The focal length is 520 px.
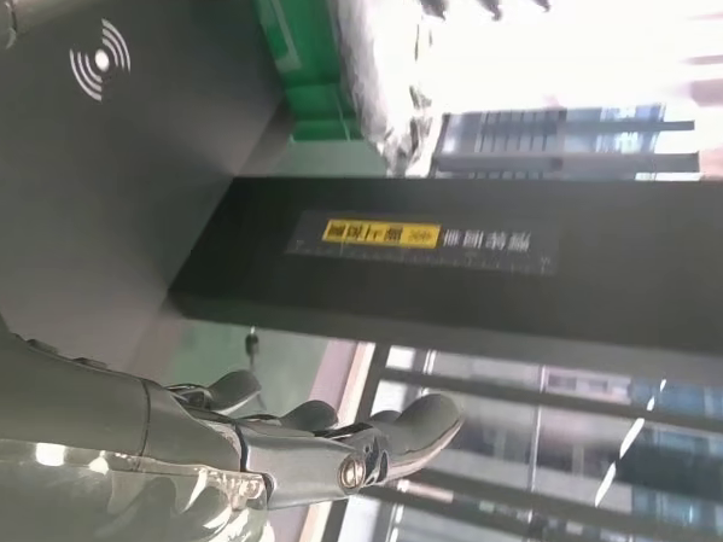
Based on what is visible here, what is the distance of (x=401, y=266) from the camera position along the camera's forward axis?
1.270 feet

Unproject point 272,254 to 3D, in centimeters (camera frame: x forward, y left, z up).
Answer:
(42.4, 7.4, 1.4)

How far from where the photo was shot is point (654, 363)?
1.037ft

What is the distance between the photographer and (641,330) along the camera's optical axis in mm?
318

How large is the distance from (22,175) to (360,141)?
430 mm

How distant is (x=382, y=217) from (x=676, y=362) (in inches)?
8.62

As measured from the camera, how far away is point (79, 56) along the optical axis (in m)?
0.327

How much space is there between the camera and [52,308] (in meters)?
0.318

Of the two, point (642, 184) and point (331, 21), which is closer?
point (642, 184)

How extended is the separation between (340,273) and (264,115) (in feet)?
0.819

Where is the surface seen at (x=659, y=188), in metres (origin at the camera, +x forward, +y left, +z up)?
(0.379, -0.205, 0.057)

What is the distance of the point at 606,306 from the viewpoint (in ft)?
1.093

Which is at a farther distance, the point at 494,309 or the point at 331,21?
the point at 331,21

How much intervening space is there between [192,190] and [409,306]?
219mm

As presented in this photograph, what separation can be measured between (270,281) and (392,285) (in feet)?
0.319

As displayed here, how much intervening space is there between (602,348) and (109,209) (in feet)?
1.107

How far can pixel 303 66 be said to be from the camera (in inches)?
22.73

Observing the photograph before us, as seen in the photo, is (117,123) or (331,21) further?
(331,21)

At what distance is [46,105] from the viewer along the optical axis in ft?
1.001

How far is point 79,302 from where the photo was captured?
33.7 centimetres

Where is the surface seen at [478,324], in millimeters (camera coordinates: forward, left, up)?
(345, -75, -35)
